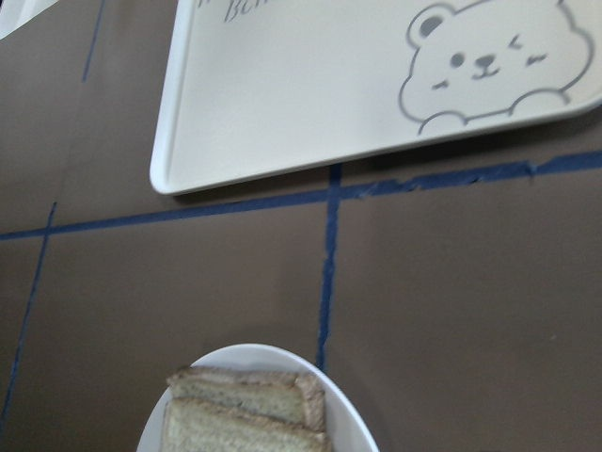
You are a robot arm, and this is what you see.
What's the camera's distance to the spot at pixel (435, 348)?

The camera is separated from the spot at pixel (435, 348) by 25.1 cm.

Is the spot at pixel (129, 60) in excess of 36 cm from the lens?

yes

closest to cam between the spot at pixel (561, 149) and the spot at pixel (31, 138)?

Between the spot at pixel (561, 149) and the spot at pixel (31, 138), the one closer to the camera is the spot at pixel (561, 149).

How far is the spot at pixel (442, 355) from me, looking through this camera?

From the viewpoint of this photo, the spot at pixel (442, 355) is 24.8 cm away.

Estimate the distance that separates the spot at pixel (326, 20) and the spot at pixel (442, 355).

Measured in 3D, the distance from the spot at pixel (326, 20) to the spot at pixel (442, 355) is 28.0 cm.

